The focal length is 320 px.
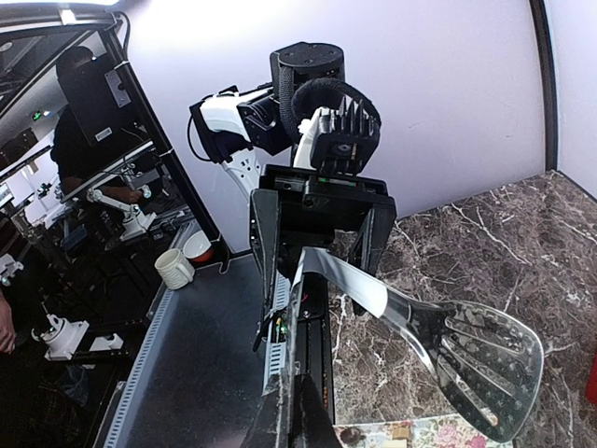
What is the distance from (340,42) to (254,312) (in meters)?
0.632

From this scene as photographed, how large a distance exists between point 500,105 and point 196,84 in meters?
0.756

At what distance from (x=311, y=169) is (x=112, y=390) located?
743 mm

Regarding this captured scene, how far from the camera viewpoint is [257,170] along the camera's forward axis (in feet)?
1.935

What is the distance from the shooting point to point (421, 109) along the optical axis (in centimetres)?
68.6

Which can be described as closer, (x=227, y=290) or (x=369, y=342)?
(x=369, y=342)

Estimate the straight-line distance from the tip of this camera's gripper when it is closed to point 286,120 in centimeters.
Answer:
24.7

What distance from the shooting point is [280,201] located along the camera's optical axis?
0.736 feet

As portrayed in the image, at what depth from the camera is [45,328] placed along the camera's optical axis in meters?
0.742

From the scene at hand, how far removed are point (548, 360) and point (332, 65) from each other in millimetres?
511

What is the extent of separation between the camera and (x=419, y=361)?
46.2cm

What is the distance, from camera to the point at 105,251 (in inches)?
69.70

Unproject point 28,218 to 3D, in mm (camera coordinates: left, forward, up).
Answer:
(2914, 2741, 65)

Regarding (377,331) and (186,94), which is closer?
(377,331)

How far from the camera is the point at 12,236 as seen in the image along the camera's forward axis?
84.55 inches

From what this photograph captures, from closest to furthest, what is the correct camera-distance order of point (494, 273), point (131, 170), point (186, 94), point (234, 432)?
point (234, 432)
point (494, 273)
point (186, 94)
point (131, 170)

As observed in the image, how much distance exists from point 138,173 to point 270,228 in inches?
33.00

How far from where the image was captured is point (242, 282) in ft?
2.656

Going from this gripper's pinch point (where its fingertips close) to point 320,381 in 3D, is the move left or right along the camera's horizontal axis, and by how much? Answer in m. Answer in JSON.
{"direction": "right", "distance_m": 0.052}

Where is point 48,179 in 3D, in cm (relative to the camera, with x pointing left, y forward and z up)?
(288.8, 306.0, 53.9)

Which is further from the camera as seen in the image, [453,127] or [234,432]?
[453,127]

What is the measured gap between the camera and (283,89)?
0.853ft

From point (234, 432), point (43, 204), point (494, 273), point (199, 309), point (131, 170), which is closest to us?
point (234, 432)

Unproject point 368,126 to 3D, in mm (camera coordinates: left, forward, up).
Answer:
(-45, 172, 56)

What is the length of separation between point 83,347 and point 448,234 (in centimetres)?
106.7

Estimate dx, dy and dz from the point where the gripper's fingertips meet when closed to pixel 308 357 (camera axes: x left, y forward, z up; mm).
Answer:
(-34, 466, -195)

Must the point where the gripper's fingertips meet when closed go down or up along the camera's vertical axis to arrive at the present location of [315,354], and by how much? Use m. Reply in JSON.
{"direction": "down", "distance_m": 0.186}
